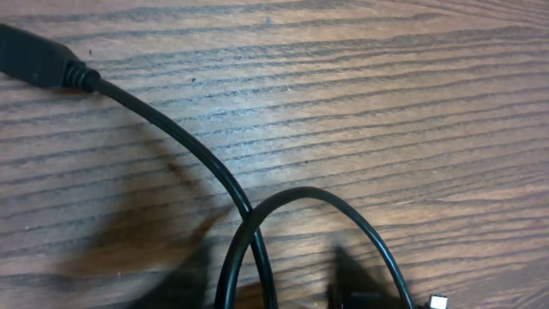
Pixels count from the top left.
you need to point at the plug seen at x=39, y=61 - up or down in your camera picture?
up
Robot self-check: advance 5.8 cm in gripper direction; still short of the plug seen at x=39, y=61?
No
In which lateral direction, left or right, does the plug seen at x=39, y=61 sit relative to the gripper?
left
